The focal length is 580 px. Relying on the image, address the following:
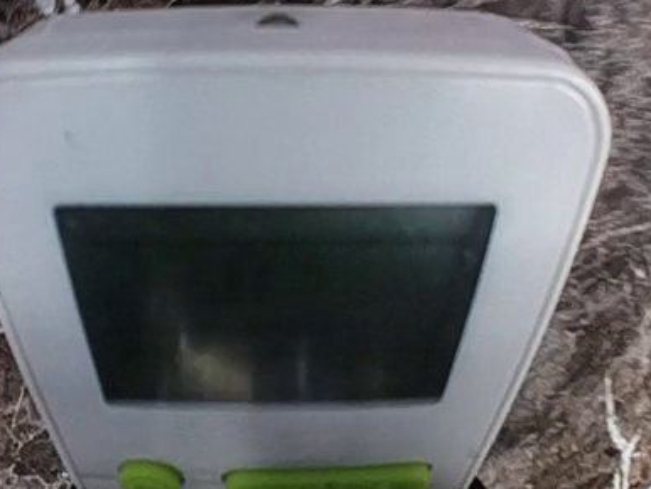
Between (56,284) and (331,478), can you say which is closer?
(56,284)

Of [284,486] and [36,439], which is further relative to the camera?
[36,439]

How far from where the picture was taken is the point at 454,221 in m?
0.049

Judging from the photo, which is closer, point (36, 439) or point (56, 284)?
point (56, 284)

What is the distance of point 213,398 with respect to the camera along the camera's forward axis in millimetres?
59

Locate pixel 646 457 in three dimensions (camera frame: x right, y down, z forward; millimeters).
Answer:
(145, 98, 223)

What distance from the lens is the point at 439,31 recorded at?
0.152 ft

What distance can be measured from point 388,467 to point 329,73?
0.166 ft

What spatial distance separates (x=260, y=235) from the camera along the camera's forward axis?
0.048 m

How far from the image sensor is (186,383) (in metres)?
0.058

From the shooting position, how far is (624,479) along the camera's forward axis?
8.73 inches

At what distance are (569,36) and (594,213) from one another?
6.0 centimetres

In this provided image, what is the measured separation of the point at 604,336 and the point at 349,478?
163 millimetres

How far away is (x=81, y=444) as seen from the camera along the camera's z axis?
0.063 m

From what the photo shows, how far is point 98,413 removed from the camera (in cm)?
6.0

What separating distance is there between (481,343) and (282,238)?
0.025m

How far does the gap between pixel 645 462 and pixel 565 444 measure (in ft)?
0.198

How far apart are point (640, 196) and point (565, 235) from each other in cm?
16.8

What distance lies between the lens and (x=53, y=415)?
0.198 ft

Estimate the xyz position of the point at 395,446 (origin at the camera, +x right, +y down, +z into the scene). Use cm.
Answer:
(0.9, 2.4, 6.7)

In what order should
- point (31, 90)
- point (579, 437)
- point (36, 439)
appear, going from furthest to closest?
point (579, 437), point (36, 439), point (31, 90)

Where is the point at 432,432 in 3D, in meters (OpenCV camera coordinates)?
(0.013, 0.023, 0.066)

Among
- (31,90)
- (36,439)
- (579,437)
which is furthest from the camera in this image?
(579,437)
